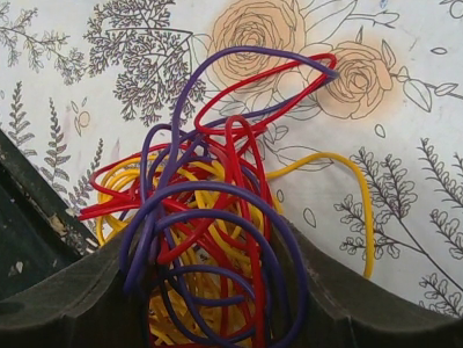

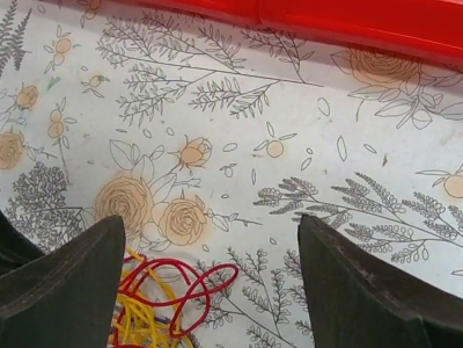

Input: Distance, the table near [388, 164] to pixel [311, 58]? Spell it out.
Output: seven centimetres
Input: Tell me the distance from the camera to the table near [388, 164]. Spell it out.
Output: twenty-two centimetres
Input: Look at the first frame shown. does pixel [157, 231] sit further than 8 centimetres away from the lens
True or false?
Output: true
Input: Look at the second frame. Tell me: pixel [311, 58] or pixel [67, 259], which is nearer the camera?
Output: pixel [67, 259]
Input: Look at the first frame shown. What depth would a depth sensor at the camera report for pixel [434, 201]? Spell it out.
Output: fourteen centimetres
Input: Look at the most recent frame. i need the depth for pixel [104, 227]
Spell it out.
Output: thirteen centimetres
